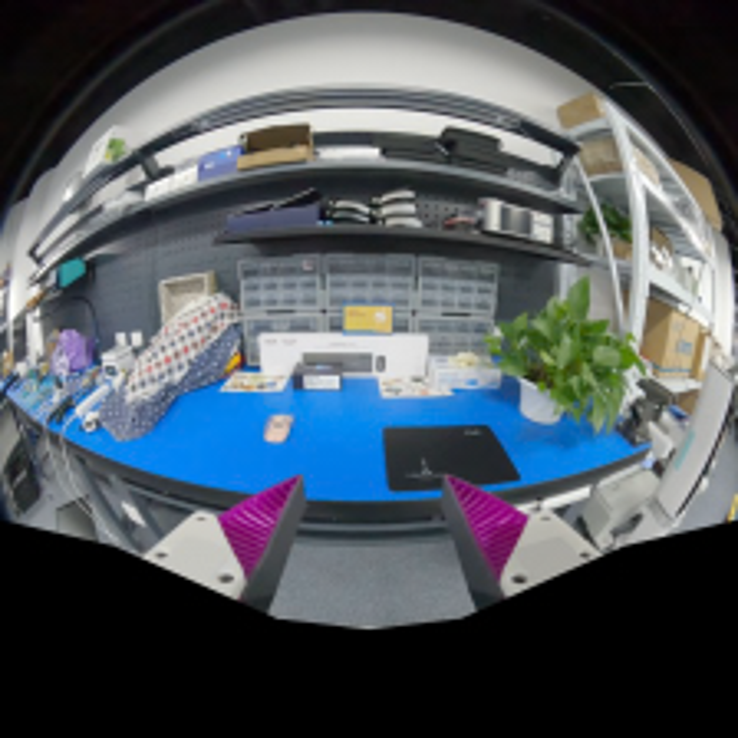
Looking at this photo, what's the depth of the spot at pixel (337, 393)? Answer in a sentence.
=> From where the picture was taken, the spot at pixel (337, 393) is about 32.4 inches away.
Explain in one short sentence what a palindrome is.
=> A palindrome is a word or phrase that reads the same forwards and backwards.
The spot at pixel (387, 423) is how far from the camera? Answer in a sentence.
=> The distance from the camera to the spot at pixel (387, 423) is 26.7 inches.
Give me the range from the camera to the blue desk mat at (314, 436). Answer in a sentence.
=> The depth of the blue desk mat at (314, 436) is 24.4 inches.
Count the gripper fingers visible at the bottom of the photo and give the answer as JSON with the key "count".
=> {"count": 2}
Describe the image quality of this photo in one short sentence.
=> The photo is low-resolution and slightly blurry, with strong fisheye distortion and black borders.
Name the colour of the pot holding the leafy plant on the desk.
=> White
